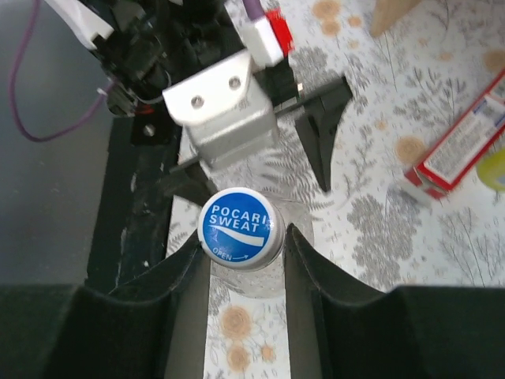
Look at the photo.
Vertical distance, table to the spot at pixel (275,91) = 0.29m
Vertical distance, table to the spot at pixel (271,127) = 0.28m
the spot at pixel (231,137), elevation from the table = 0.29m
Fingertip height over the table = 0.27m
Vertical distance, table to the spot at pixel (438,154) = 0.04m
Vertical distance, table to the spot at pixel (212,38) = 0.26m
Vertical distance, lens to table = 0.42m
